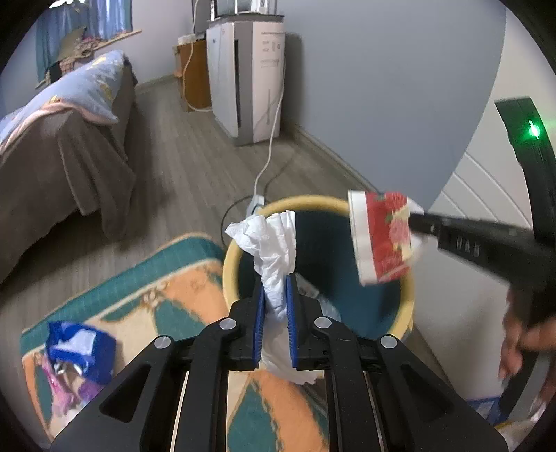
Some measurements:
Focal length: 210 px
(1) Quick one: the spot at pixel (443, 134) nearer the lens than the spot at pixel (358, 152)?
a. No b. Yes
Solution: b
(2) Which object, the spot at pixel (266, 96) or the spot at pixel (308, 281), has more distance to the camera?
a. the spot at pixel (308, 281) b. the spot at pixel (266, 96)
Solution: b
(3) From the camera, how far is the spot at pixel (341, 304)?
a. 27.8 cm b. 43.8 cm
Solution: b
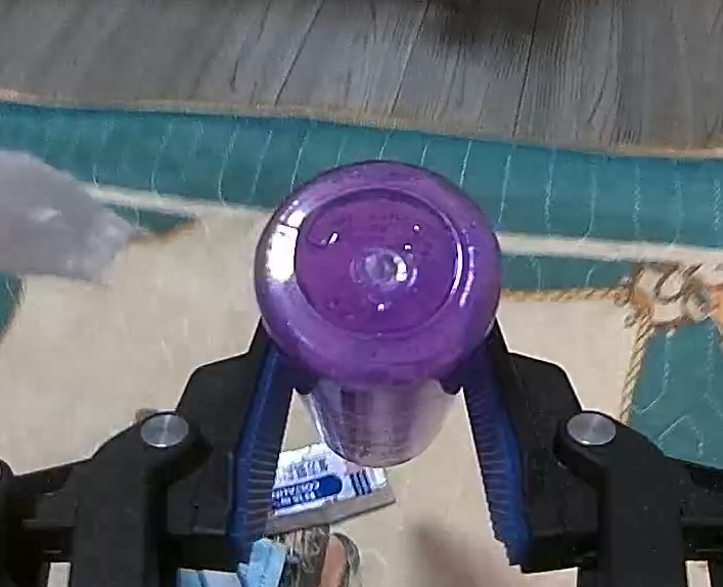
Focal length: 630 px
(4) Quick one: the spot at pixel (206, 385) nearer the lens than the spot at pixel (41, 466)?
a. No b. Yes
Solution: b
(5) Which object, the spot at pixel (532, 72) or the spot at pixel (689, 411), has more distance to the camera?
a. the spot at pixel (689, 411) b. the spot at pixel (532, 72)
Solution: b
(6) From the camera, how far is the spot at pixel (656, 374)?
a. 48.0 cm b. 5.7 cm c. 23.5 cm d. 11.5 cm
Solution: c
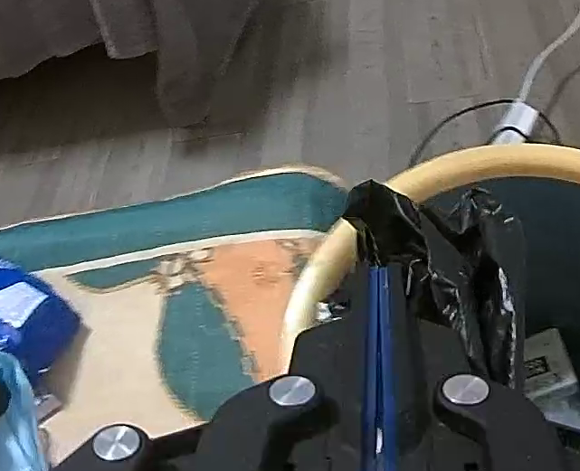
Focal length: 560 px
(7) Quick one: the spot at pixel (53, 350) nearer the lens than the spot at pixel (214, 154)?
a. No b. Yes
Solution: b
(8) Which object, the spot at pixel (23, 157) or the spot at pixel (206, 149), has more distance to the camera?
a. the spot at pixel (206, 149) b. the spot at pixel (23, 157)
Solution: b
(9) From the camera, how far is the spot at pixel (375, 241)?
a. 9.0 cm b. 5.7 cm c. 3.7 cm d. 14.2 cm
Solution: d
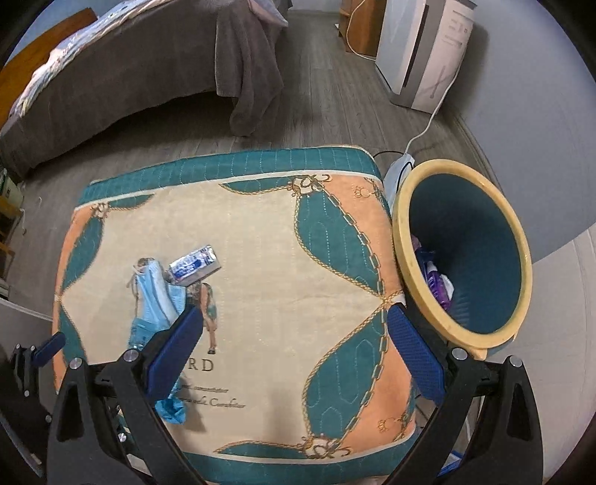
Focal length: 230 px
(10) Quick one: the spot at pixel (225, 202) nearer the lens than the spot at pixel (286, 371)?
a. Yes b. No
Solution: b
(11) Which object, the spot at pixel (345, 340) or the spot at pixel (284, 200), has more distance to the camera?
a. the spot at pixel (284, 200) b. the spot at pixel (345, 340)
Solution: a
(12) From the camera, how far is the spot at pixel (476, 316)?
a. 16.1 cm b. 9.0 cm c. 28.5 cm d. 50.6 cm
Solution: c
